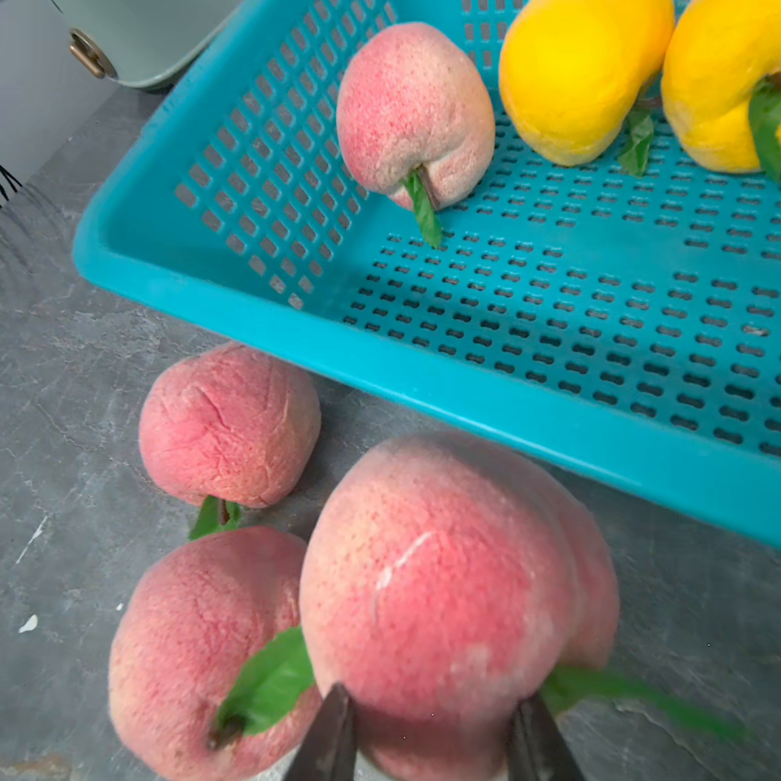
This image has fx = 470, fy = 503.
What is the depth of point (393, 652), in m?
0.085
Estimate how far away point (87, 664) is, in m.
0.220
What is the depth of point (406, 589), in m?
0.087
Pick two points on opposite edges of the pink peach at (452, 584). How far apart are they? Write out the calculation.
Physical span ≈ 6.8 cm
Edge pixels: (313, 533), (612, 644)
Span in pixels = √((612 - 313)² + (644 - 533)²) = 319 px
